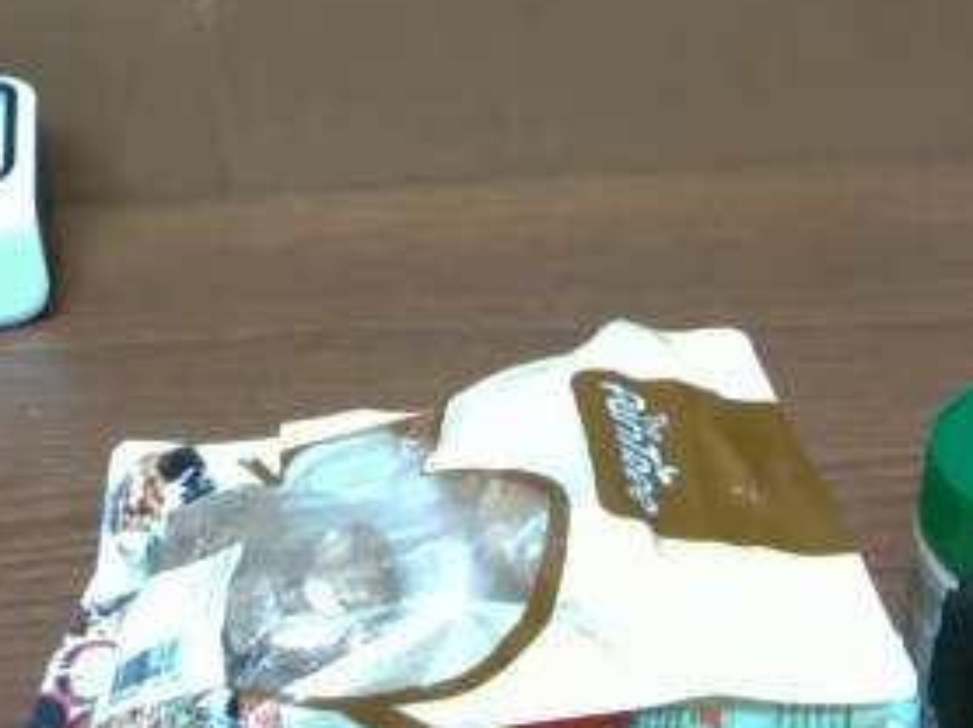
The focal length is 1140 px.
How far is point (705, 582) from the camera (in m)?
0.264
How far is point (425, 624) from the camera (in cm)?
28.3
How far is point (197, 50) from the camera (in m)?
0.621
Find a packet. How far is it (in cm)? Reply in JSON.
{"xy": [558, 551], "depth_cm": 27.2}
